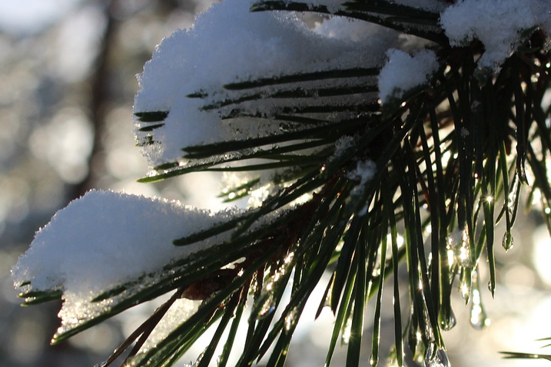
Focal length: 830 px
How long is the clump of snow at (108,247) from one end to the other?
5cm
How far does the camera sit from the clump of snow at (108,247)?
20cm
